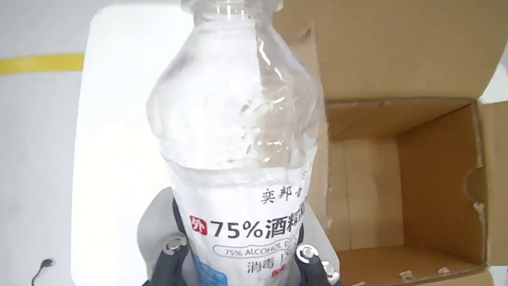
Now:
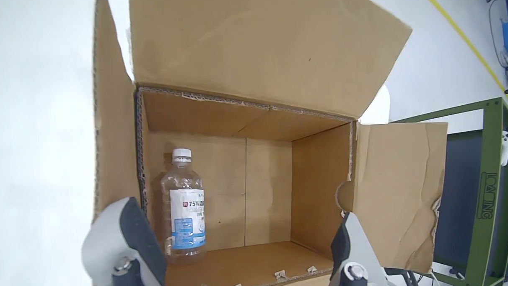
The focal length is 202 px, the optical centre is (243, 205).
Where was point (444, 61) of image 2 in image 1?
out of view
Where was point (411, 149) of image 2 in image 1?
out of view
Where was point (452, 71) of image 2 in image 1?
out of view
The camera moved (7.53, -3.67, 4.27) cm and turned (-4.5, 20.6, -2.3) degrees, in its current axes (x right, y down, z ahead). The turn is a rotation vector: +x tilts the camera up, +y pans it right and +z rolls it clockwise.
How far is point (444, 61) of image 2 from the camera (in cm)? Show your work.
Match in image 1: out of view, so can't triangulate
Estimated depth ≈ 203.7 cm
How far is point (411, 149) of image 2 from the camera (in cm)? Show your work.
Match in image 1: out of view, so can't triangulate
Estimated depth ≈ 28.5 cm
